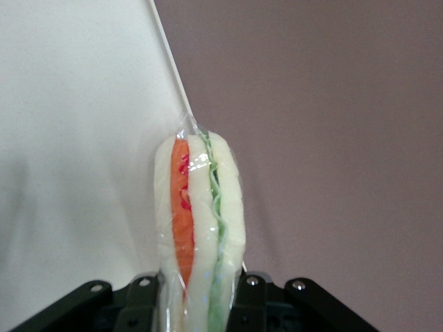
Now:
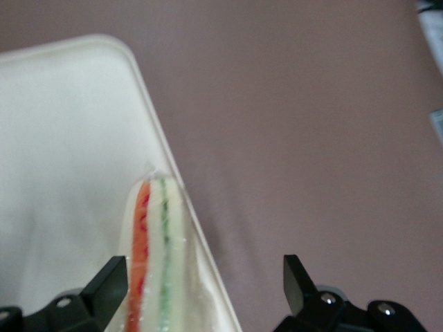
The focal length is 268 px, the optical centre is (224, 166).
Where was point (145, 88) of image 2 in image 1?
[158, 30]
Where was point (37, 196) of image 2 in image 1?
[30, 147]
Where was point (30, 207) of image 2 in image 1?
[21, 160]
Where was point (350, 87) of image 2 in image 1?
[391, 47]
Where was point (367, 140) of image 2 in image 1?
[404, 109]
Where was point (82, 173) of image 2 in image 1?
[83, 123]
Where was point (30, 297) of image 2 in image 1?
[20, 261]
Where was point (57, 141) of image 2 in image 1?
[54, 84]
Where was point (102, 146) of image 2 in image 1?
[107, 94]
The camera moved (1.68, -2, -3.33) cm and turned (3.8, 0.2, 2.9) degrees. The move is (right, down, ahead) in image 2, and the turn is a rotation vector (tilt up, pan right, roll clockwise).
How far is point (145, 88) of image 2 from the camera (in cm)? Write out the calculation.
Same point in image 1: (158, 30)
Lens distortion: small
Without the rotation = (158, 30) rotated by (-3.8, -0.2, -2.9) degrees = (153, 55)
Disparity in y = 55 - 88 = -33 px
Pixels from centre = 55 - 166 = -111 px
Depth = (focal length * move down - pixels from centre * move ahead) / disparity = (268 * (-2) - (-111) * (-3.33)) / (-33) = (-536 - 369.63) / (-33) = -905.63 / (-33) = 27.4 cm
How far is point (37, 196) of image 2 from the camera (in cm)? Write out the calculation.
Same point in image 1: (30, 147)
Lens distortion: small
Without the rotation = (30, 147) rotated by (-3.8, -0.2, -2.9) degrees = (29, 175)
Disparity in y = 175 - 196 = -21 px
Pixels from centre = 175 - 166 = 9 px
Depth = (focal length * move down - pixels from centre * move ahead) / disparity = (268 * (-2) - 9 * (-3.33)) / (-21) = (-536 - (-29.97)) / (-21) = -506.03 / (-21) = 24.1 cm
